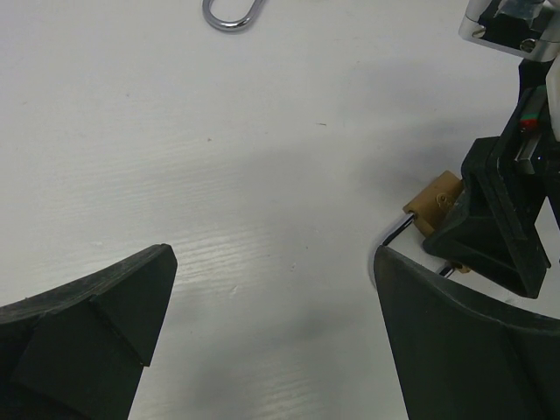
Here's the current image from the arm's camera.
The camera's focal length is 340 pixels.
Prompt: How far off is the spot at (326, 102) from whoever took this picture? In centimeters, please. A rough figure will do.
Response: 28 centimeters.

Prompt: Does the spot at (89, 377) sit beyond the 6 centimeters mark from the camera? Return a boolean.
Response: true

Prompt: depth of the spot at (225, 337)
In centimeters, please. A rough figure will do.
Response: Depth: 22 centimeters.

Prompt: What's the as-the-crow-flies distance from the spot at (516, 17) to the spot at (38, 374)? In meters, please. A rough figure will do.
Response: Estimated: 0.19 meters.

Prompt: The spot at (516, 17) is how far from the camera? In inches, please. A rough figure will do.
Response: Its depth is about 5 inches.

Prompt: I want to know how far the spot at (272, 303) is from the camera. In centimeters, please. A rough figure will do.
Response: Around 23 centimeters.

